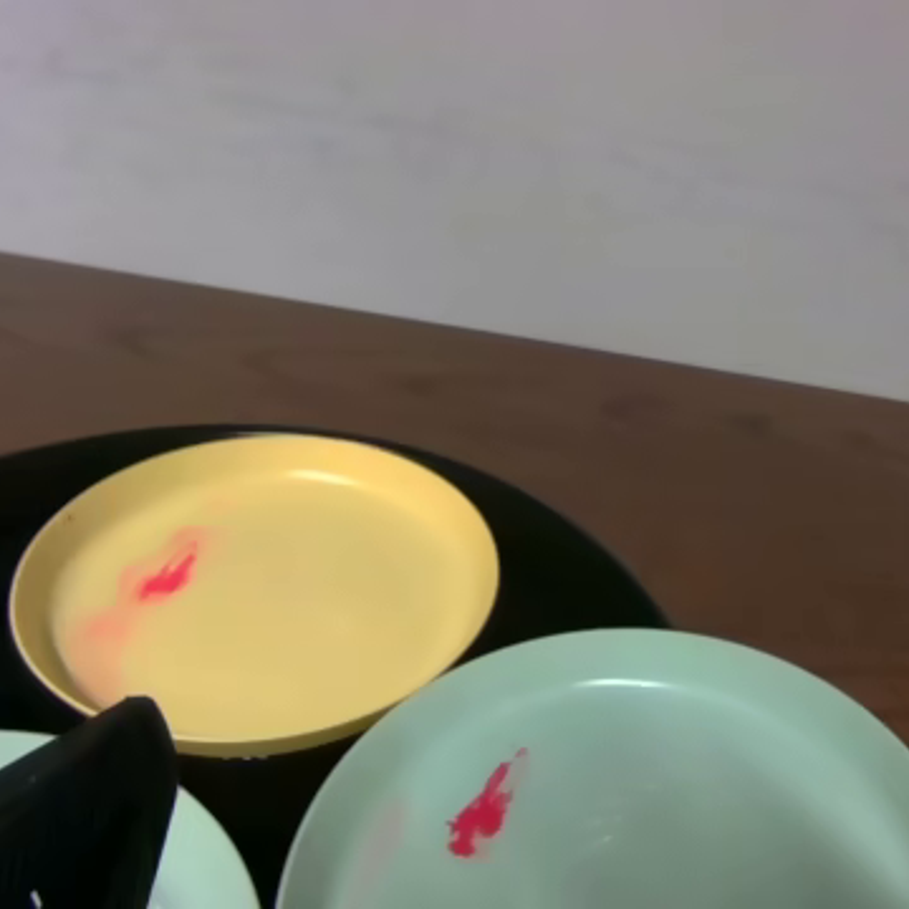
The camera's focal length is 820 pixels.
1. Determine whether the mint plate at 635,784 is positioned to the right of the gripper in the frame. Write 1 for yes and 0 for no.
1
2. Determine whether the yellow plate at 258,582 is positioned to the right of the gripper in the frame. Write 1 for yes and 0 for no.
0
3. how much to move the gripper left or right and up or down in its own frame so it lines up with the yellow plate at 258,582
left 12 cm, then down 12 cm
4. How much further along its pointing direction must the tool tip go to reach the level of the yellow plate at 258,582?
22 cm
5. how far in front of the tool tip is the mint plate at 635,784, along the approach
13 cm
